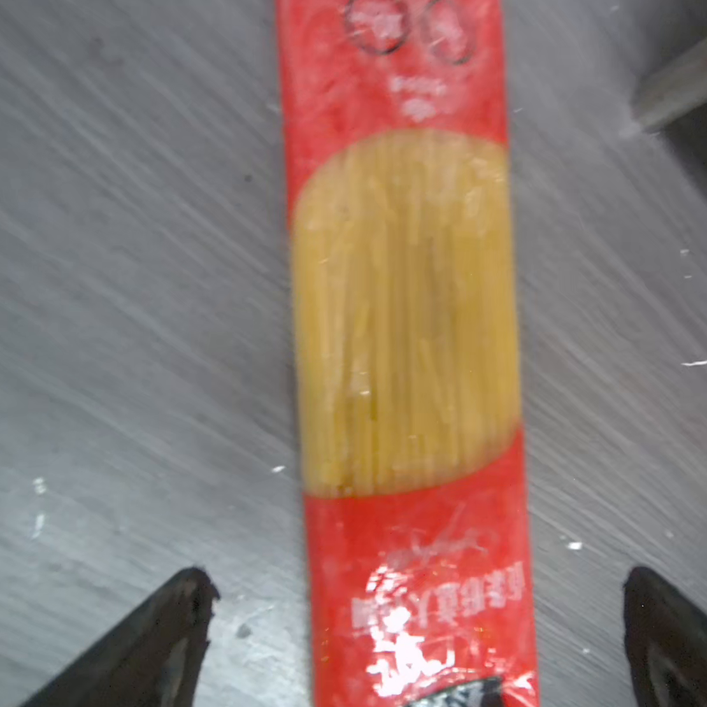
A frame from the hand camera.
Operator: How far would the fingers have to move in a straight line to touch the spaghetti bag at pixel <392, 58>, in cm?
Robot: 14.6
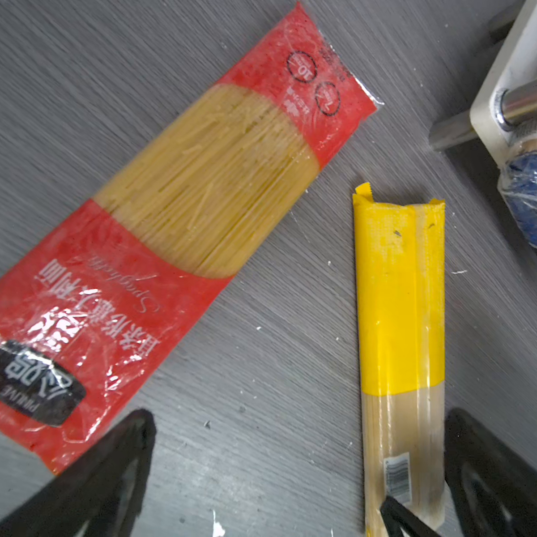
Operator: How far would the fingers have to move in a straight line to touch the spaghetti bag at pixel <47, 355>, in cm?
Robot: 11.9
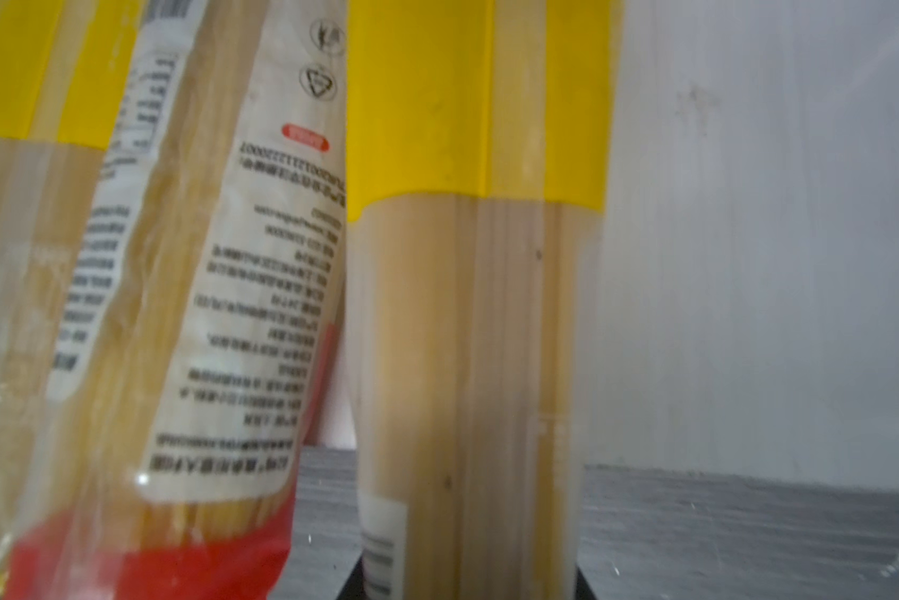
Operator: How far would the fingers have to move in a straight line to touch the outer yellow bag at pixel <53, 47>, in cm?
Robot: 19.4
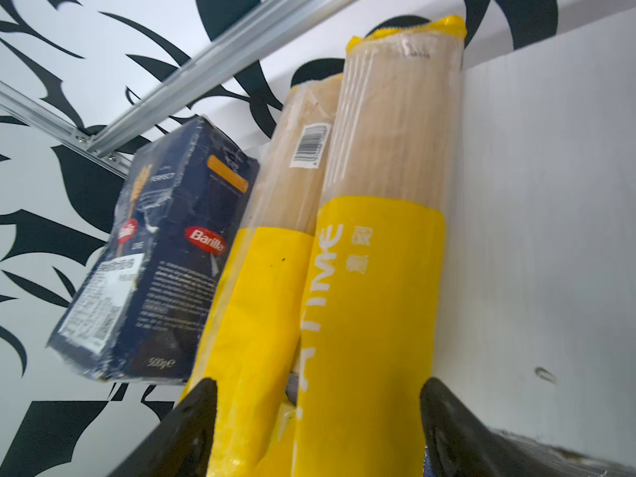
Operator: How far would the fingers have to move in a straight line to touch the narrow Barilla spaghetti box at pixel <129, 329>, in cm?
Robot: 15.0
